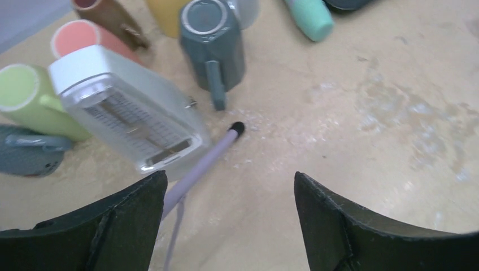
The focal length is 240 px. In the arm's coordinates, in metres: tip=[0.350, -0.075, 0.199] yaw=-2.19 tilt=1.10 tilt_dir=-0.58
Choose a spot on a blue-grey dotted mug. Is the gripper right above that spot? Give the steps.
Blue-grey dotted mug: pixel (32, 151)
Spot straight below the gripper: (246, 190)
Error right in the image ≈ -0.262 m
Error up in the image ≈ 0.043 m
Image right, in the arm's axes = (cos(yaw), sin(yaw)) = (cos(-2.19), sin(-2.19)) = (-0.580, -0.814)
Image up, in the arm's axes = (-sin(yaw), cos(yaw)) = (0.814, -0.580)
Move = error right · image right + error up · image up = -0.262 · (-0.580, -0.814) + 0.043 · (0.814, -0.580) = (0.187, 0.188) m
New position = tip + move = (0.350, -0.075) + (0.187, 0.188) = (0.537, 0.113) m
Length of the move = √(0.187² + 0.188²) = 0.265 m
Lined up (within 0.02 m)? 0.265 ≥ 0.02, so no
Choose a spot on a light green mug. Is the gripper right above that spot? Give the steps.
Light green mug: pixel (30, 104)
Spot straight below the gripper: (246, 190)
Error right in the image ≈ -0.227 m
Error up in the image ≈ 0.085 m
Image right, in the arm's axes = (cos(yaw), sin(yaw)) = (cos(-2.19), sin(-2.19)) = (-0.580, -0.814)
Image up, in the arm's axes = (-sin(yaw), cos(yaw)) = (0.814, -0.580)
Move = error right · image right + error up · image up = -0.227 · (-0.580, -0.814) + 0.085 · (0.814, -0.580) = (0.201, 0.135) m
New position = tip + move = (0.350, -0.075) + (0.201, 0.135) = (0.551, 0.060) m
Length of the move = √(0.201² + 0.135²) = 0.242 m
Lined up (within 0.02 m)? 0.242 ≥ 0.02, so no
